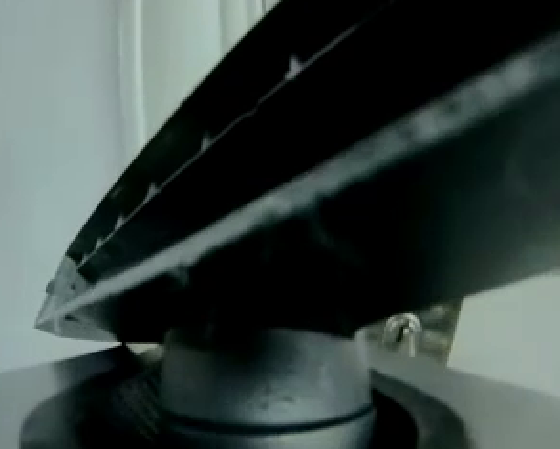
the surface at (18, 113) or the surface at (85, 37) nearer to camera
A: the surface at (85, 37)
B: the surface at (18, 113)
A: the surface at (85, 37)
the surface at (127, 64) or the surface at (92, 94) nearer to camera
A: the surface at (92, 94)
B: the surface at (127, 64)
B: the surface at (127, 64)
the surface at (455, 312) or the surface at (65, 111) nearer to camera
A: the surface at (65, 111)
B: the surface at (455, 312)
B: the surface at (455, 312)
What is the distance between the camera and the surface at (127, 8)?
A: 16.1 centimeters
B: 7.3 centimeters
A: 16.1 centimeters
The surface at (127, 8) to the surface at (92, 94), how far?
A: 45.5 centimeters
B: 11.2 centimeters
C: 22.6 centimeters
B: 11.2 centimeters
